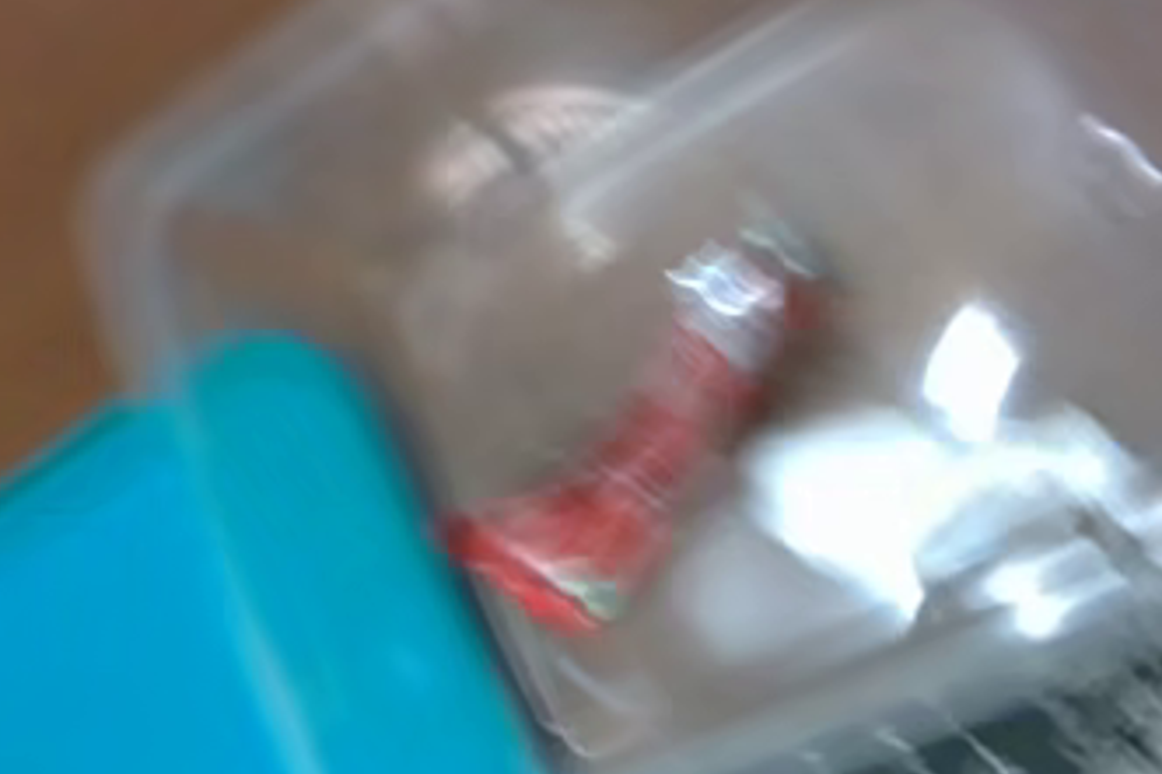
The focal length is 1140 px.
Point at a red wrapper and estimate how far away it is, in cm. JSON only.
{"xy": [558, 544], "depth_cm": 32.4}
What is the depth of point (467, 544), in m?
0.331
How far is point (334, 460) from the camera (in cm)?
36.5
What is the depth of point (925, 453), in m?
0.272
